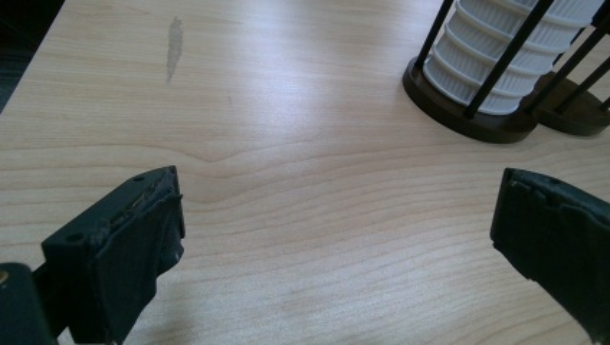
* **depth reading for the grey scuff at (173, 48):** 21.4 cm
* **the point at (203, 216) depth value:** 13.1 cm
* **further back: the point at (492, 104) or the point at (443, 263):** The point at (492, 104)
